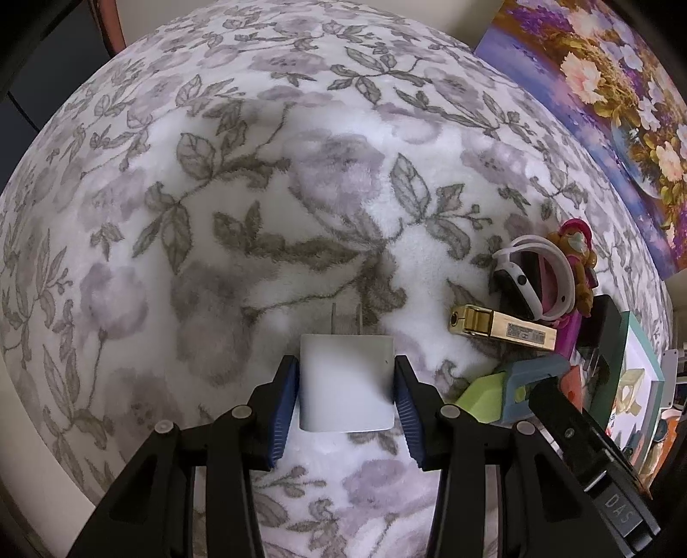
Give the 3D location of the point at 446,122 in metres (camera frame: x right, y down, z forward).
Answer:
(0.087, -0.145, 0.175)

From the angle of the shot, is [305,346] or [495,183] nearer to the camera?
[305,346]

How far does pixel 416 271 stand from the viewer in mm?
144

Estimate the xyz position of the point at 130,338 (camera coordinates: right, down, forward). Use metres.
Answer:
(-0.122, 0.025, 0.115)

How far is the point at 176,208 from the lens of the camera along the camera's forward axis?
0.131 metres

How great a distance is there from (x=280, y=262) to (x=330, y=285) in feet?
0.095

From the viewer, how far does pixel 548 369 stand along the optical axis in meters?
0.125

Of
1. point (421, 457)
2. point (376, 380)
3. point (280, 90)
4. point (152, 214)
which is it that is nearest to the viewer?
point (421, 457)

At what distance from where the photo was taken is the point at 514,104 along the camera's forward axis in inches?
8.14

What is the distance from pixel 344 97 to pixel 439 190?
10.6cm

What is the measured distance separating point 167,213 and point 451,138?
0.662 ft

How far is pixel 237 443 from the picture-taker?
6.0 cm

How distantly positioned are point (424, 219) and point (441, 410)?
11.5 cm

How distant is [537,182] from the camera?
0.179 meters

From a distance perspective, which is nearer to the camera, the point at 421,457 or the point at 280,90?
the point at 421,457

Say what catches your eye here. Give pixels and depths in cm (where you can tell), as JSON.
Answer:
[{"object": "flower painting", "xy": [601, 107]}, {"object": "white plug charger", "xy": [345, 382], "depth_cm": 10.6}, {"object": "floral cloth", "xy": [215, 214], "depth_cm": 13.4}]

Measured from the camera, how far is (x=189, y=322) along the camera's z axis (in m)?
0.122

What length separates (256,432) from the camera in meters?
0.069
